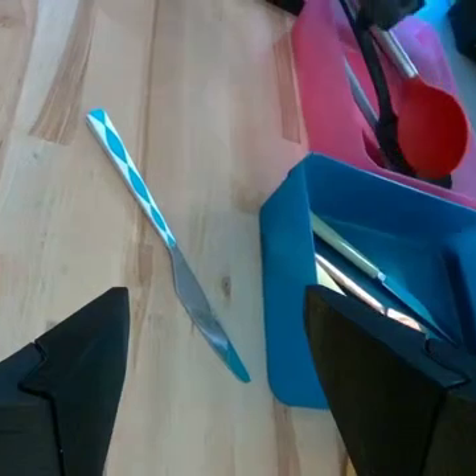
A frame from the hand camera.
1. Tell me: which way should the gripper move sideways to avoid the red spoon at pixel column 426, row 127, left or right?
left
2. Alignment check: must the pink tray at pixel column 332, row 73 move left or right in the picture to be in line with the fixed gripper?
left
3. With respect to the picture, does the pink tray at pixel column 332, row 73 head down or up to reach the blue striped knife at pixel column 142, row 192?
down
